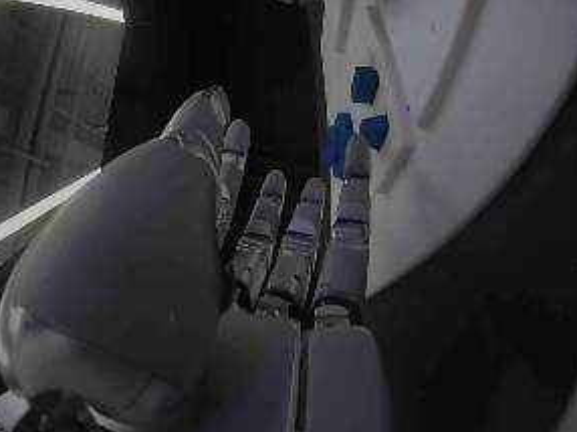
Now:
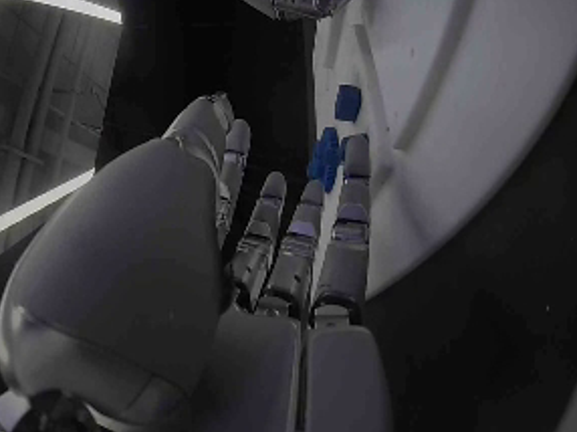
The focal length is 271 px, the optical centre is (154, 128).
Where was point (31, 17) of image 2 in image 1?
[33, 19]
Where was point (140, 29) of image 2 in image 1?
[142, 25]
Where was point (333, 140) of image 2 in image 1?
[348, 125]
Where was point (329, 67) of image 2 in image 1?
[340, 52]
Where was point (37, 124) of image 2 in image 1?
[42, 126]
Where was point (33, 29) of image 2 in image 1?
[35, 31]
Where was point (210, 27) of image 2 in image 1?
[213, 20]
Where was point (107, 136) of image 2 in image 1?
[113, 134]
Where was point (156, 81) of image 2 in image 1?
[160, 78]
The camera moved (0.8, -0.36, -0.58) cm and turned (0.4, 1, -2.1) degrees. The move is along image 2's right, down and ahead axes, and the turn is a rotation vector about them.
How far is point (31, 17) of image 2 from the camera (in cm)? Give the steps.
Same point in image 1: (33, 19)
Lens distortion: too large to triangulate
Depth by eye ≈ 244.1 cm
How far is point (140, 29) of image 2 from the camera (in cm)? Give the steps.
Same point in image 1: (142, 25)
Lens distortion: too large to triangulate
Depth by eye ≈ 182.8 cm
